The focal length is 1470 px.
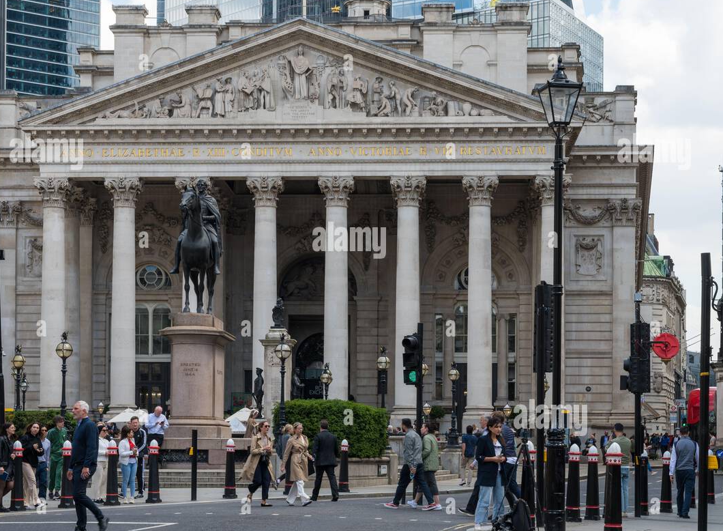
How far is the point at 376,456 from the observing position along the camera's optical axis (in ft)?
165

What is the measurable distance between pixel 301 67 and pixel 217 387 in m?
32.8

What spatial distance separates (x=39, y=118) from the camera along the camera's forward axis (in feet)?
235

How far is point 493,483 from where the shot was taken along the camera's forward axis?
28.1 meters

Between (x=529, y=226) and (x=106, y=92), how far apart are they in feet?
76.4

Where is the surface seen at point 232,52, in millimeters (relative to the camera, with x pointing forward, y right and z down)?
(71562, -6279, -10409)

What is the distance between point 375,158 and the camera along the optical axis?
71846 mm

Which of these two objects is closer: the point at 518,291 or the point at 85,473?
the point at 85,473

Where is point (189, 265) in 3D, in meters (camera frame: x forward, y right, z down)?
(41.27, -4.84, 0.01)

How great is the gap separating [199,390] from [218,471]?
11.5ft

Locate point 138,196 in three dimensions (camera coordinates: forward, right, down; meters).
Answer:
(75.49, -11.52, -3.53)

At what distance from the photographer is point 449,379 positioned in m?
76.1

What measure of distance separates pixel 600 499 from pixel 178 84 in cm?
3564

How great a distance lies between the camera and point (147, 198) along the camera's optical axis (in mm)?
79236

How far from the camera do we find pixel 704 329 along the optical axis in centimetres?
2165

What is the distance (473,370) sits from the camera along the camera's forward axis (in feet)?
233

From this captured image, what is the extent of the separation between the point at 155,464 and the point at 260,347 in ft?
113

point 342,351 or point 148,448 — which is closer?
point 148,448

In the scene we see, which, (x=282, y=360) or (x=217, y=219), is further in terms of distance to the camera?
(x=282, y=360)

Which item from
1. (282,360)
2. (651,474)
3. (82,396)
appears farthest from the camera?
(82,396)

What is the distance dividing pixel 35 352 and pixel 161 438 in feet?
126

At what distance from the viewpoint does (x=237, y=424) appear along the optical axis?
52.6 m

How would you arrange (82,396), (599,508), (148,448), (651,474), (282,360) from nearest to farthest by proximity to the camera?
(599,508) → (148,448) → (282,360) → (651,474) → (82,396)
